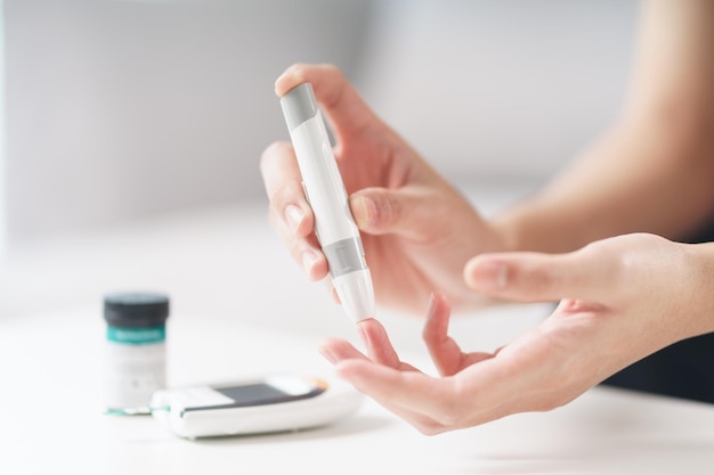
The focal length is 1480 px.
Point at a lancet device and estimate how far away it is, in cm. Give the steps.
Position in the image: (329, 203)
Opposite edges: (294, 89), (363, 319)
Size in pixels = √((363 - 294)² + (319 - 89)²) = 240 px
Physical size ≈ 10.0 cm
Distance = focal length × physical size / size in pixels = 1480 × 10.0 / 240 = 61.7 cm
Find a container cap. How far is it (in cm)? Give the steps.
Position in the image: (136, 310)
Opposite edges: (104, 310), (168, 309)
Size in pixels = √((168 - 104)² + (310 - 309)²) = 64 px
Physical size ≈ 2.9 cm
Distance = focal length × physical size / size in pixels = 1480 × 2.9 / 64 = 67.1 cm
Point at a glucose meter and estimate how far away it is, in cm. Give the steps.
Position in the image: (254, 406)
Opposite edges: (152, 412), (362, 399)
Size in pixels = √((362 - 152)² + (412 - 399)²) = 210 px
Physical size ≈ 9.2 cm
Distance = focal length × physical size / size in pixels = 1480 × 9.2 / 210 = 64.8 cm
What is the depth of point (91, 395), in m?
0.718
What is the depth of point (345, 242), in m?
0.618
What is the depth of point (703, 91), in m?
0.939
